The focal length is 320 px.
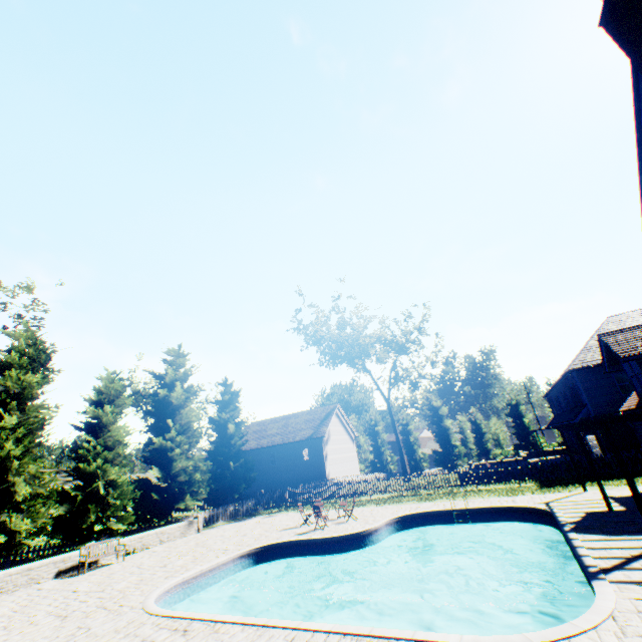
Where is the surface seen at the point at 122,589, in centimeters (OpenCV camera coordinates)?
(-691, 937, 1120)

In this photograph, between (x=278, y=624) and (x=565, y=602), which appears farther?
(x=565, y=602)

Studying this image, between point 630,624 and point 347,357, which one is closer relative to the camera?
point 630,624

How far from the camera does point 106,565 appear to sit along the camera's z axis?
15.2 meters

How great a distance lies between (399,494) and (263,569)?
1406 cm

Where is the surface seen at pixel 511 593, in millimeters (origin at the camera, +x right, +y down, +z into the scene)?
(7402, 10605, 12500)

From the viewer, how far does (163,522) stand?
2089 cm

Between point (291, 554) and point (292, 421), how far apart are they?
31886 mm

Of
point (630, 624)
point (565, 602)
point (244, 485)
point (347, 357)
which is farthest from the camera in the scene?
point (347, 357)

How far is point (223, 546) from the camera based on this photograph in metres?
15.7

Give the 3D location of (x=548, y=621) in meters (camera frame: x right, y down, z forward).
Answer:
(7.32, 9.67, 10.34)

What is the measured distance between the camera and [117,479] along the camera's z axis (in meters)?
18.8

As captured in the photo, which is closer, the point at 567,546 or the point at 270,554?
the point at 567,546

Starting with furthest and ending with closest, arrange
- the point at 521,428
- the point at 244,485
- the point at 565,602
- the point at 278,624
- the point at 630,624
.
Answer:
the point at 521,428
the point at 244,485
the point at 565,602
the point at 278,624
the point at 630,624

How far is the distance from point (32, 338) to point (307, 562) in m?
18.6

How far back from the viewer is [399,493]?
25047mm

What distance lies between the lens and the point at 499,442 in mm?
62375

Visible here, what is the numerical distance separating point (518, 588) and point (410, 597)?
425 cm

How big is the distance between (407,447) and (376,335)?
2630 centimetres

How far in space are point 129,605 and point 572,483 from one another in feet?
74.9

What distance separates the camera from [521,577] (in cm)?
1375

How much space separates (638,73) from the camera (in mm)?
7602

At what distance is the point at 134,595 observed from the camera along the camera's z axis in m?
10.4
